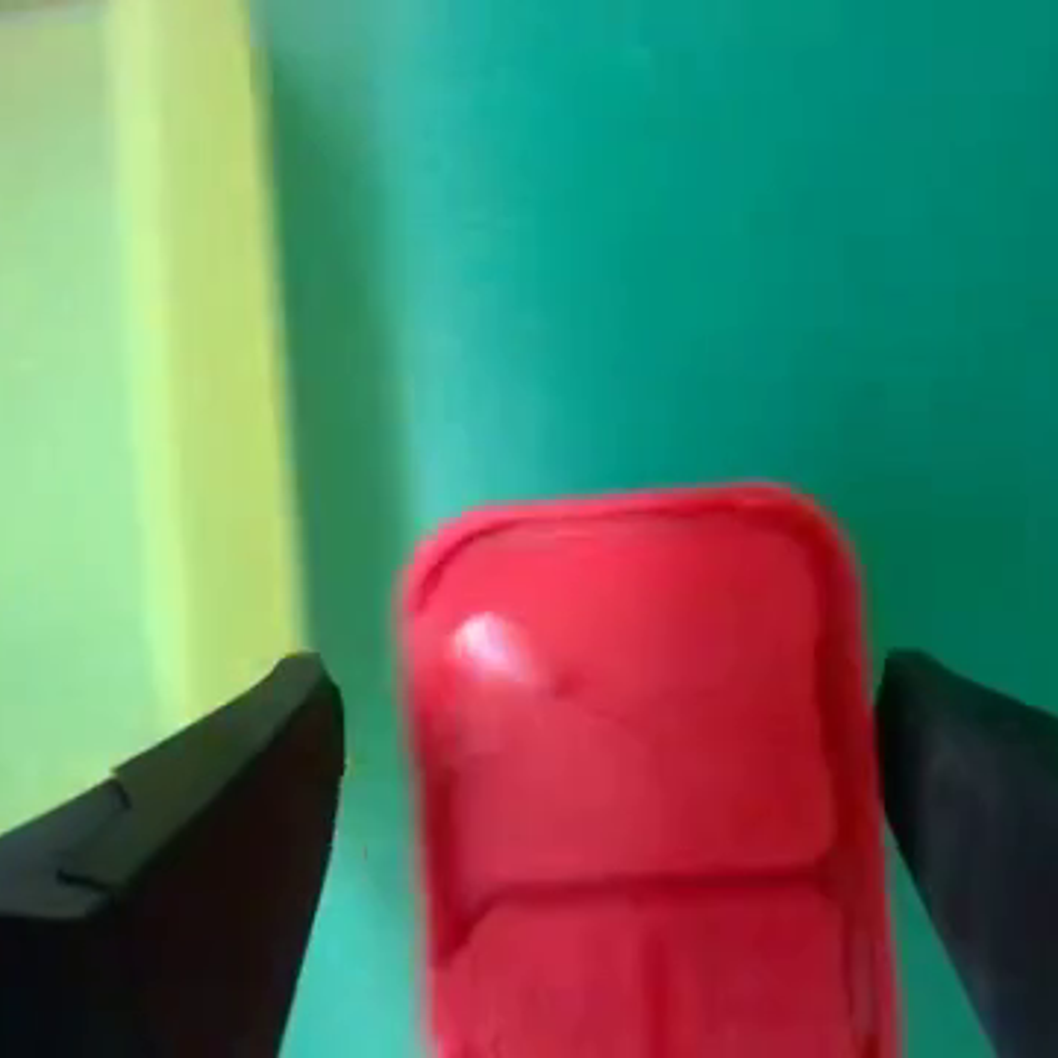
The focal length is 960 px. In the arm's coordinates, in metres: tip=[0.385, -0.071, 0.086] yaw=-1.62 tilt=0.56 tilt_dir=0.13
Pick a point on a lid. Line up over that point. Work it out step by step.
Lid: pixel (633, 733)
Going straight down, the gripper lands at: (605, 707)
Gap right in the image ≈ 0.003 m
Gap up in the image ≈ -0.003 m
Image right, in the arm's axes = (cos(yaw), sin(yaw)) = (cos(-1.62), sin(-1.62)) = (-0.049, -0.999)
Image up, in the arm's axes = (-sin(yaw), cos(yaw)) = (0.999, -0.049)
Move = gap right × image right + gap up × image up = 0.003 × (-0.049, -0.999) + (-0.003) × (0.999, -0.049) = (-0.003, -0.003) m
Target = tip + move = (0.385, -0.071) + (-0.003, -0.003) = (0.382, -0.074) m
Distance to move = √((-0.003)² + (-0.003)²) = 0.004 m
Lined up before the move (within 0.02 m)? 0.004 < 0.02, so yes
